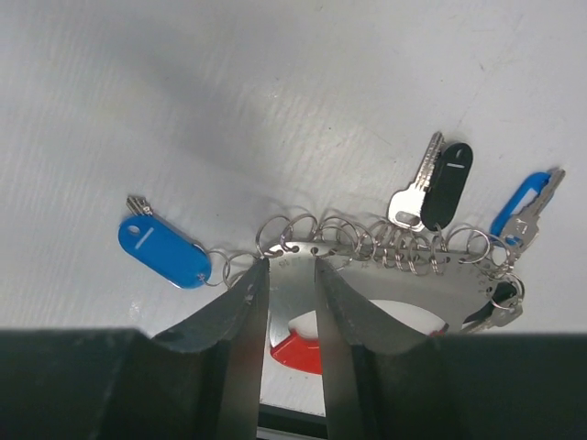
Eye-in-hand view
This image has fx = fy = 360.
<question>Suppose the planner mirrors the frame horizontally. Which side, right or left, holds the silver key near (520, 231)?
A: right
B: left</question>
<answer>B</answer>
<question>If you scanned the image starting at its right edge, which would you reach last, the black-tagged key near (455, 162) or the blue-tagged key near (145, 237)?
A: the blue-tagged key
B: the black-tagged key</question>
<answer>A</answer>
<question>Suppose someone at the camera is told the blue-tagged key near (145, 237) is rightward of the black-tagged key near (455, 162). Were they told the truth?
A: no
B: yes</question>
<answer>A</answer>
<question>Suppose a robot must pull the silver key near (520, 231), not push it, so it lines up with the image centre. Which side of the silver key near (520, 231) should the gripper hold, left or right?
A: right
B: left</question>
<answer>B</answer>
